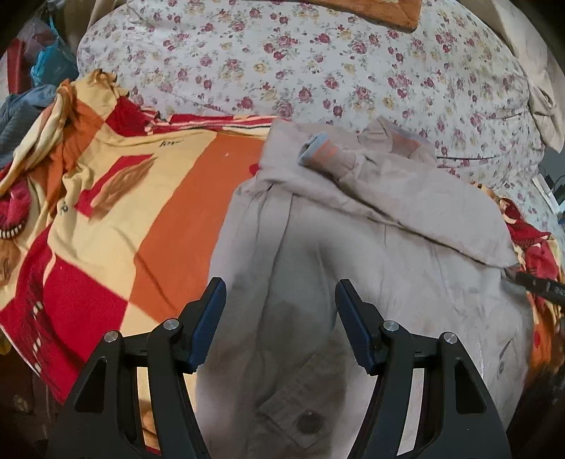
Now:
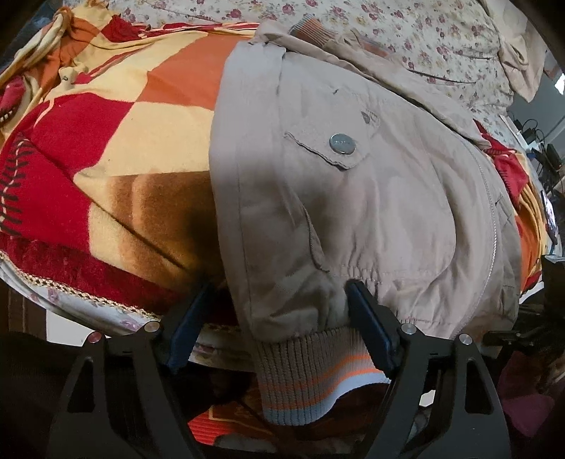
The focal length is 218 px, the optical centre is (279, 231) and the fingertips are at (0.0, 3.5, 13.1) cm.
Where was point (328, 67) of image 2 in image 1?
[342, 223]
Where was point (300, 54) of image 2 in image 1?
[309, 202]
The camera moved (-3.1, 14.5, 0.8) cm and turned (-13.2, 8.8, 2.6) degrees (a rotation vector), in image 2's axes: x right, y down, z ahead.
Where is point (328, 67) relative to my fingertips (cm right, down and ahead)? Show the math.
Match in image 1: (342, 223)
Lens distortion: too large to triangulate
Estimated depth: about 19.9 cm
Right of the camera: about 5.7 cm
Down from the camera: about -19.5 cm
Offset = (right, down, depth) - fingertips = (5.7, -19.5, 19.9) - (0.0, 3.5, 13.1) = (5.7, -23.0, 6.8) cm
Would the fingertips close on that exact spot? no
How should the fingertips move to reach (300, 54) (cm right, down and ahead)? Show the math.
Match in image 1: (309, 202)
Lens distortion: too large to triangulate
Estimated depth: about 20.4 cm
Right of the camera: about 2.5 cm
Down from the camera: about -22.1 cm
Offset = (right, down, depth) - fingertips = (2.5, -22.1, 20.4) - (0.0, 3.5, 13.1) = (2.5, -25.6, 7.3) cm
Would the fingertips close on that exact spot? no
